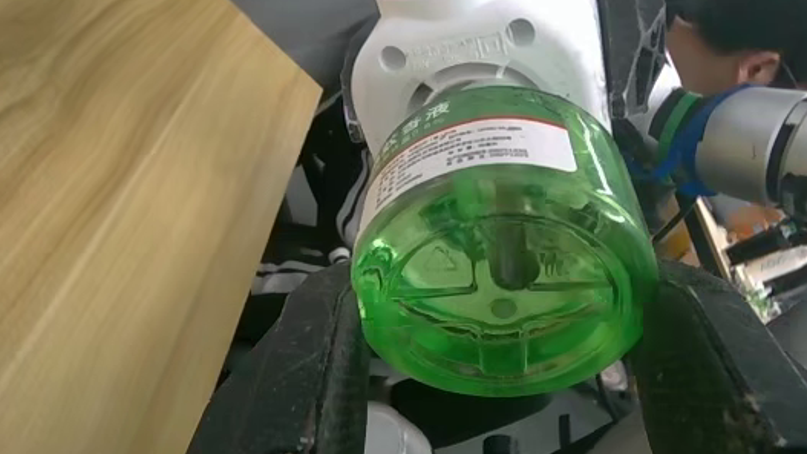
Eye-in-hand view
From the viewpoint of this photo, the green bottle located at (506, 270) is 3 inches away.
